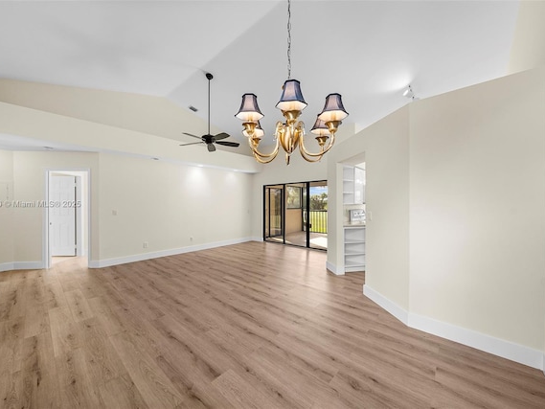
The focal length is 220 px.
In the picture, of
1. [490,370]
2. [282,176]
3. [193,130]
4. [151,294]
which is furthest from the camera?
[282,176]

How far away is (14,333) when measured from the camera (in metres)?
2.26

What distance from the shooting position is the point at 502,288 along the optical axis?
2082mm

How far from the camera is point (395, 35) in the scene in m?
3.17

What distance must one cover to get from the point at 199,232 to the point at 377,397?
593 cm

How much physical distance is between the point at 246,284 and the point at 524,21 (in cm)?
487

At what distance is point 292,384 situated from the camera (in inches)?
66.5

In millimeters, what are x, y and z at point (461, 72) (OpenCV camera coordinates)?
(3126, -2201, 3851)

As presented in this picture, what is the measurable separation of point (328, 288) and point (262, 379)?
2159 millimetres

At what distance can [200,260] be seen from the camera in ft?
18.0

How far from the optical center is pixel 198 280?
4019mm

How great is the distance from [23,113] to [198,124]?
3.65 metres

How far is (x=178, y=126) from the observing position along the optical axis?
5.99 m

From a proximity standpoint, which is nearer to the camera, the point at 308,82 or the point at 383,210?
the point at 383,210

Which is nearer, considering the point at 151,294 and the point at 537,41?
the point at 537,41

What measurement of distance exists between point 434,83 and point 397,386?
15.5ft

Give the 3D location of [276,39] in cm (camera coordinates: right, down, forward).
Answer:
(5, -252, 343)

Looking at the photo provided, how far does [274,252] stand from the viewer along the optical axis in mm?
6448

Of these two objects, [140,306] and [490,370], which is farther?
[140,306]

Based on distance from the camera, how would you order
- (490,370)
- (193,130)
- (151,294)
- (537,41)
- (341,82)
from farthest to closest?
(193,130), (341,82), (151,294), (537,41), (490,370)

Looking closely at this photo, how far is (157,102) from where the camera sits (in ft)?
18.3

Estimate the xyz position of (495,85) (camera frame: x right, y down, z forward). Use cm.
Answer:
(201, -108, 211)

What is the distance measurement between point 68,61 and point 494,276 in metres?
6.35
